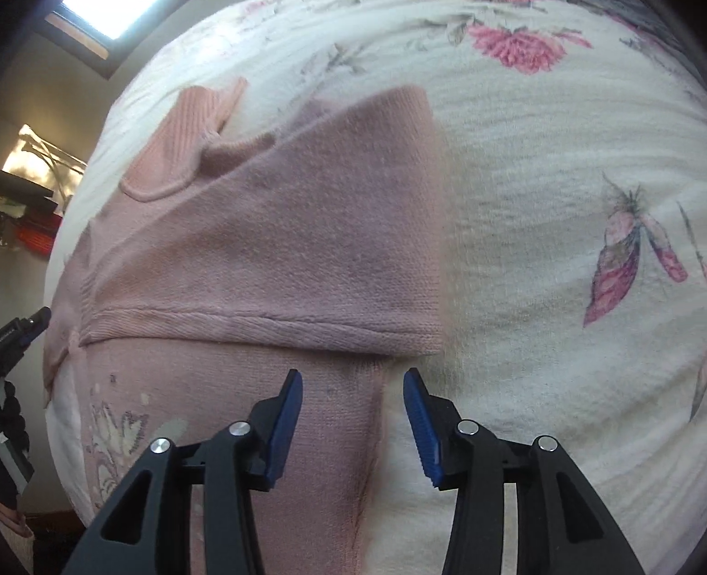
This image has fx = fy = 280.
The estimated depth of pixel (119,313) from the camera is 19.8 cm.
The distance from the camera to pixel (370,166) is 14.3 cm.
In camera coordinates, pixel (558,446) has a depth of 5.8 cm.
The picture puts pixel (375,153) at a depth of 14.2 cm.
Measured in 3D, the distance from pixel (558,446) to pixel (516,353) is 6.2 cm.
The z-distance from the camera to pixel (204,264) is 18.0 cm.
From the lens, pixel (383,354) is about 13.7 cm away.
